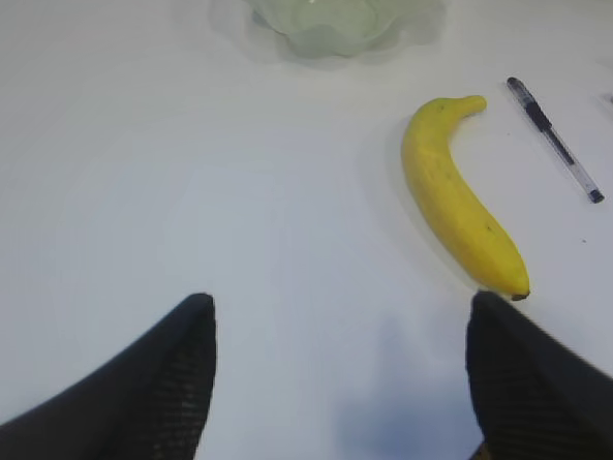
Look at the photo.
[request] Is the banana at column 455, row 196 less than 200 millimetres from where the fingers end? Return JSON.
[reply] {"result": false}
